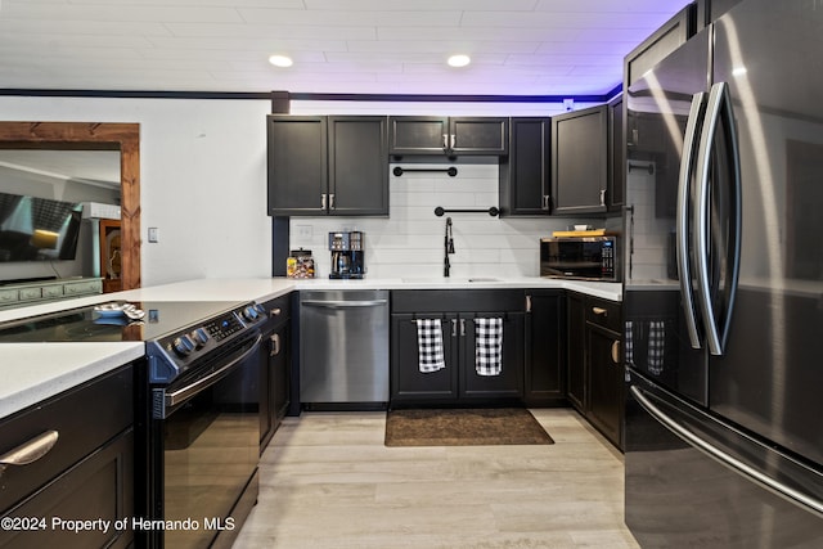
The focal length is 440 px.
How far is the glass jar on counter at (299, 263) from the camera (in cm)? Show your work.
Edges: (300, 248), (300, 278)
Real size ~ 24.3 cm
Apparent size = 278 - 248 = 30 px
Depth = focal length * real size / apparent size = 440 * 24.3 / 30 = 356.4 cm
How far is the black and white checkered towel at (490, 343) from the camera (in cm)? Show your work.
Edges: (488, 317), (490, 376)
Real size ~ 40.9 cm
Apparent size = sqrt((490 - 488)**2 + (376 - 317)**2) = 59 px
Depth = focal length * real size / apparent size = 440 * 40.9 / 59 = 305.0 cm
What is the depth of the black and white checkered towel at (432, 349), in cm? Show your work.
Edges: (428, 318), (432, 372)
Real size ~ 37.5 cm
Apparent size = sqrt((432 - 428)**2 + (372 - 318)**2) = 54 px
Depth = focal length * real size / apparent size = 440 * 37.5 / 54 = 305.6 cm
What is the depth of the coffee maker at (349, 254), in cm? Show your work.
Edges: (346, 231), (346, 278)
Real size ~ 38.3 cm
Apparent size = 278 - 231 = 47 px
Depth = focal length * real size / apparent size = 440 * 38.3 / 47 = 358.6 cm
